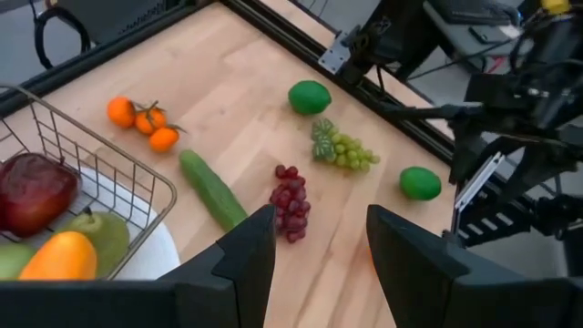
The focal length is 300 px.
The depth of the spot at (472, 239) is 83 centimeters.
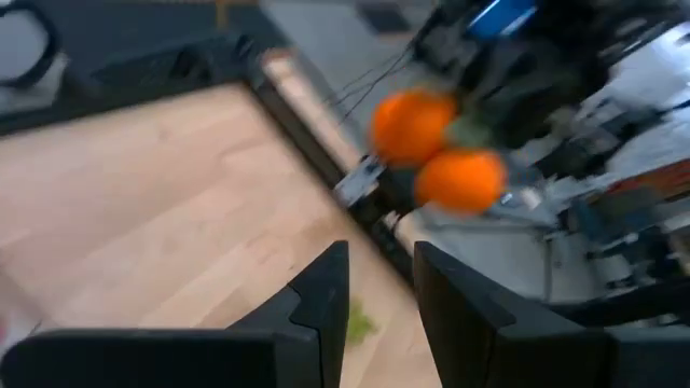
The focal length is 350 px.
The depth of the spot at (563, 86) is 25 centimeters.
